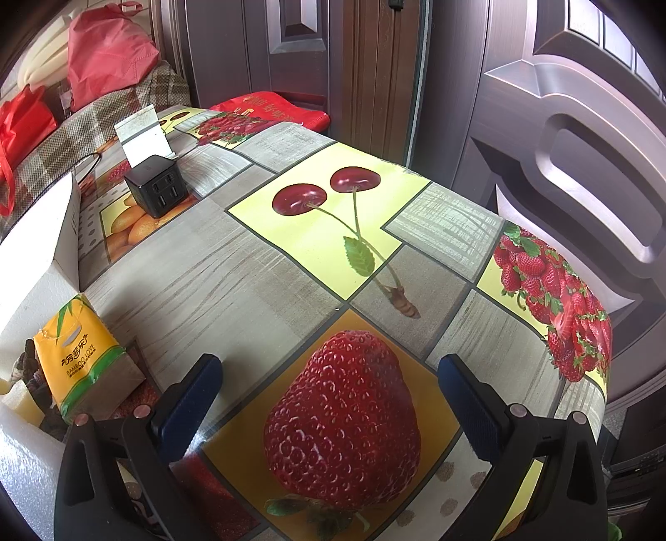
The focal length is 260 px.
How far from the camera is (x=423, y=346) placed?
11.2 cm

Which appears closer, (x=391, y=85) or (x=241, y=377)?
(x=241, y=377)

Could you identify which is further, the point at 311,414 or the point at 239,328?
the point at 239,328

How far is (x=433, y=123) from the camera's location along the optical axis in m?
0.348

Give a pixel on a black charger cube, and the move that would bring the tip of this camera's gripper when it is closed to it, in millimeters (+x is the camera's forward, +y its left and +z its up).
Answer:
(156, 191), offset (35, 142, 110)

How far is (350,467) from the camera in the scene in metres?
0.083

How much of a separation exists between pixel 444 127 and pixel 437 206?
293mm

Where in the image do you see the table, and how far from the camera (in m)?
(232, 283), 0.136 m

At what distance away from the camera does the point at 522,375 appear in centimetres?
9.7

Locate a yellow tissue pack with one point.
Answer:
[79,361]

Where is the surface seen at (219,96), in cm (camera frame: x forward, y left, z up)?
(53.9, 31.6, 52.8)

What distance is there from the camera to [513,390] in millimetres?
94

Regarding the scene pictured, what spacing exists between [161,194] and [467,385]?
0.237m

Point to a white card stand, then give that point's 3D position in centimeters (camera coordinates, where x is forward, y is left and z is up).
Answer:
(143, 137), at (20.9, 22.4, 17.4)

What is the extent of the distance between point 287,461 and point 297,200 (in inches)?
6.25

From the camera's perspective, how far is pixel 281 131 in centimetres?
23.2

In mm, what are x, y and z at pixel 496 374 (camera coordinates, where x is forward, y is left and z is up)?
(100, -81, -45)

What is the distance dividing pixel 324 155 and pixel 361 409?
199 mm

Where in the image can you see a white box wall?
(62, 233)

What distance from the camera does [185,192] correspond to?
0.191 meters

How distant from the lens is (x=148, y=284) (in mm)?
138

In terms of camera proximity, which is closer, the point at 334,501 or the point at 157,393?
the point at 334,501
